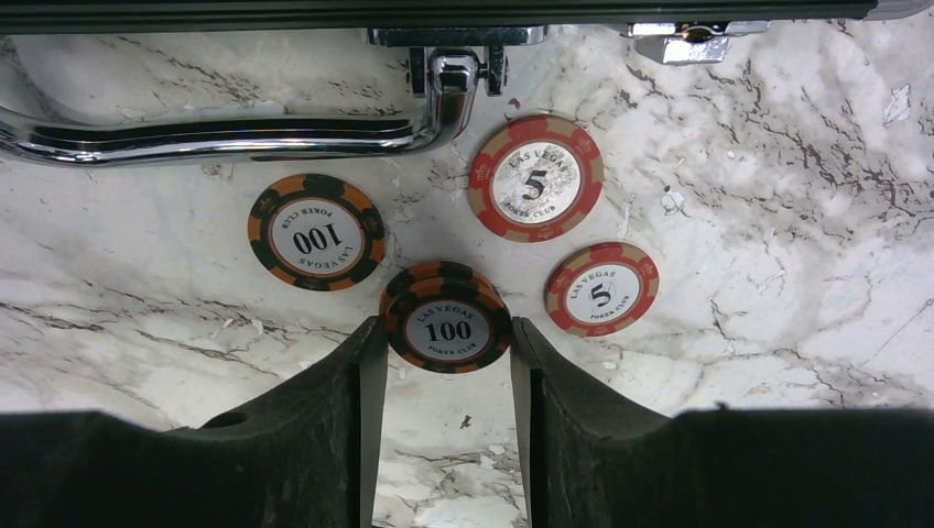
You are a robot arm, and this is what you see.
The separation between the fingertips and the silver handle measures 7.2 centimetres.
